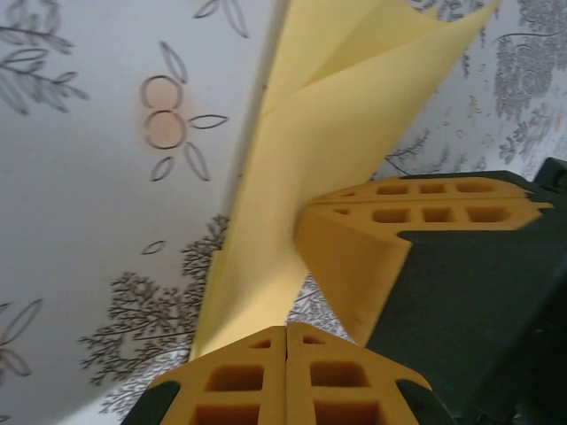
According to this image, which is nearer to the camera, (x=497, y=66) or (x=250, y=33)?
(x=250, y=33)

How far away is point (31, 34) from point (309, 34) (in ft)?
0.22

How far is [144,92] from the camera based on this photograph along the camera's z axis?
7.6cm

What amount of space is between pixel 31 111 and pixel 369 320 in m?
0.09

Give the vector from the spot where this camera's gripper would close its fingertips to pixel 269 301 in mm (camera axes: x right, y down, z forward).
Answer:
(-5, -5, 23)

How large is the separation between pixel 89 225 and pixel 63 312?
2.0cm

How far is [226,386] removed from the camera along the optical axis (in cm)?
7.3

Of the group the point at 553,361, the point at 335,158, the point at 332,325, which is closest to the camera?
the point at 553,361

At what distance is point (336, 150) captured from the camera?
11.6cm

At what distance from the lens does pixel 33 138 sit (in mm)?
65

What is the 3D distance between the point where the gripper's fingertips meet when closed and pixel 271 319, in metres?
0.03

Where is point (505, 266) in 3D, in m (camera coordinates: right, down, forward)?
(0.049, 0.012, 0.075)

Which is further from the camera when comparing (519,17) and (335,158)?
(519,17)

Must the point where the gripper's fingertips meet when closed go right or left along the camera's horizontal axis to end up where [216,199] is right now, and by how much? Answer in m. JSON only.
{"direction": "left", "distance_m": 0.019}

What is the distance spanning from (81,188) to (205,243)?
1.34 inches

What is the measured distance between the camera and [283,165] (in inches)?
4.11

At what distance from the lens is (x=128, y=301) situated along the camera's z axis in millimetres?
85

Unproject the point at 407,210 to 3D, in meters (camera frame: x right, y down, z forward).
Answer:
(0.036, -0.001, 0.098)

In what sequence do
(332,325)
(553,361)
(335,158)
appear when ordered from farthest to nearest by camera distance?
(332,325) → (335,158) → (553,361)

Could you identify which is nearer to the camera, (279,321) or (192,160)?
(192,160)

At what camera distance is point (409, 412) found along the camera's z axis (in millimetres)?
54

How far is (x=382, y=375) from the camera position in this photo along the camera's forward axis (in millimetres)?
64

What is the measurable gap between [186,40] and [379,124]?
0.251 ft

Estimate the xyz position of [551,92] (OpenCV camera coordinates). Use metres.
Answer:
(0.203, -0.090, 0.257)

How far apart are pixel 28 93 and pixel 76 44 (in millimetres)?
13

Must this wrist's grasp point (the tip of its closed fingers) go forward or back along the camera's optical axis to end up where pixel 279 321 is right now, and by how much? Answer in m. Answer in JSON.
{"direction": "forward", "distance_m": 0.028}

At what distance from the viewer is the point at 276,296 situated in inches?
4.65
